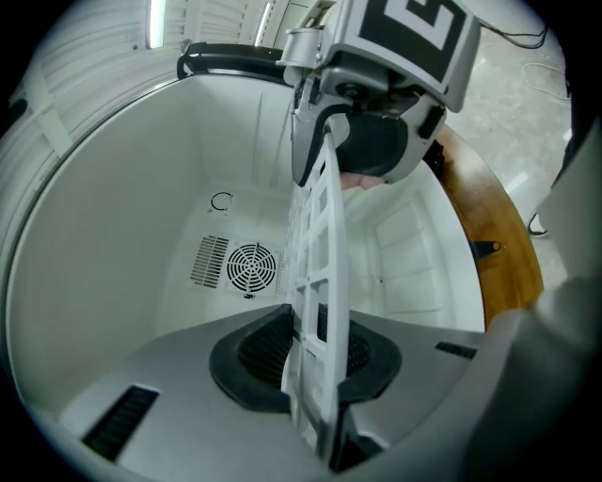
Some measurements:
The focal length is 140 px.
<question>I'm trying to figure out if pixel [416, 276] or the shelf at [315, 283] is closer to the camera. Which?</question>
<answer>The shelf at [315, 283].</answer>
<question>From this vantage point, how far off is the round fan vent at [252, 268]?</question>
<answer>Estimated at 24.0 centimeters.</answer>
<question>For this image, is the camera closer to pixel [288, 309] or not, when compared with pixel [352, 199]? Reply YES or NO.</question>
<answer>YES</answer>
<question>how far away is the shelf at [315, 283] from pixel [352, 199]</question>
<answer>~27.9 centimeters</answer>
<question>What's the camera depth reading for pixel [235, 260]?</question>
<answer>Pixel [235, 260] sits about 23.6 centimeters away.</answer>
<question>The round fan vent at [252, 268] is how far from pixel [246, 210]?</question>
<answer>Somewhere around 12.2 centimeters.</answer>
